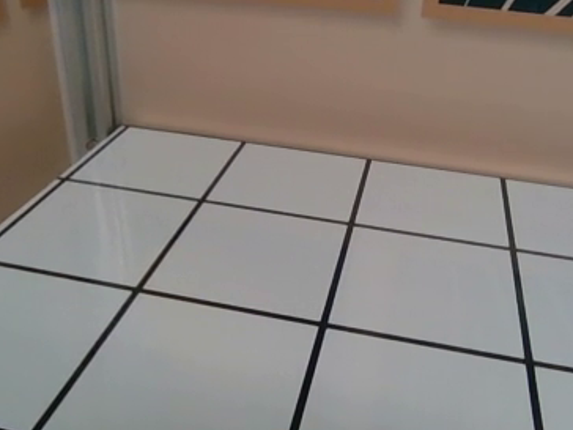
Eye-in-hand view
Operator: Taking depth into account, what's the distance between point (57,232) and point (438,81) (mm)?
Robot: about 297 millimeters
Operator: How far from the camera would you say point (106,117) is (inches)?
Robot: about 20.9 inches
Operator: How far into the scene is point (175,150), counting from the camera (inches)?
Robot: about 18.8 inches
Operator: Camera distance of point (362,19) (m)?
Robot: about 0.469 meters
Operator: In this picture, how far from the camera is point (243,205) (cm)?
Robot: about 41.0 centimeters
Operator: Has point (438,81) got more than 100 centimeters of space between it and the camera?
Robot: no
